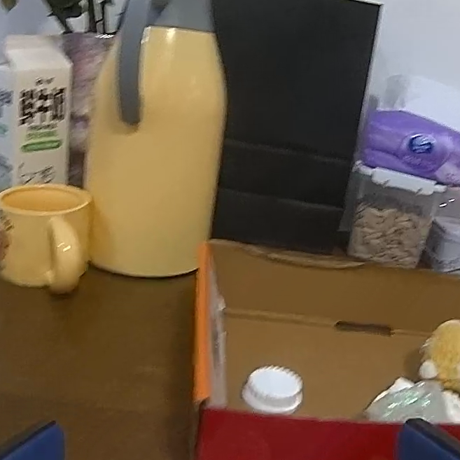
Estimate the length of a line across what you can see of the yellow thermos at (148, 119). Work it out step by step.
True size ≈ 13.4 cm
Edges: (90, 114), (225, 127)
Size in the image = √((225 − 90)² + (127 − 114)²) = 136 px
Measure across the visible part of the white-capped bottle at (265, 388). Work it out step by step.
True size ≈ 4.2 cm
Edges: (243, 385), (302, 394)
Size in the image = √((302 − 243)² + (394 − 385)²) = 60 px
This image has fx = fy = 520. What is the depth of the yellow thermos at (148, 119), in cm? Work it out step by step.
Depth = focal length × true size ÷ size in the image = 520 × 13.4 ÷ 136 = 51.2 cm
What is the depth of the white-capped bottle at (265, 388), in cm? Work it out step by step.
Depth = focal length × true size ÷ size in the image = 520 × 4.2 ÷ 60 = 36.4 cm
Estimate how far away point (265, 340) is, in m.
0.45
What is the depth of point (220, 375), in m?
0.37
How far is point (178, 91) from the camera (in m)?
0.45
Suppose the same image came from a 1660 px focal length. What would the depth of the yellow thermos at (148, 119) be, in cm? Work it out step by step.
Depth = focal length × true size ÷ size in the image = 1660 × 13.4 ÷ 136 = 163.6 cm
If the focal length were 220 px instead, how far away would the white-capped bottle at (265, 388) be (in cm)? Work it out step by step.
Depth = focal length × true size ÷ size in the image = 220 × 4.2 ÷ 60 = 15.4 cm
